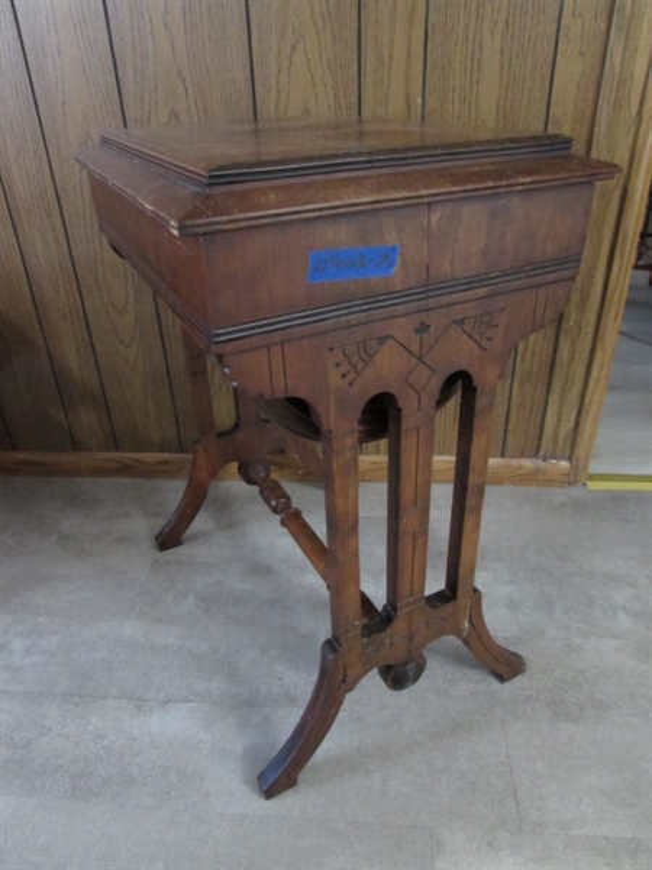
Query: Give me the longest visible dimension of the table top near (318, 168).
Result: 0.499 m
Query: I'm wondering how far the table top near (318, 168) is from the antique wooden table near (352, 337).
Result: 0.168 m
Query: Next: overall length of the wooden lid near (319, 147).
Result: 0.473 m
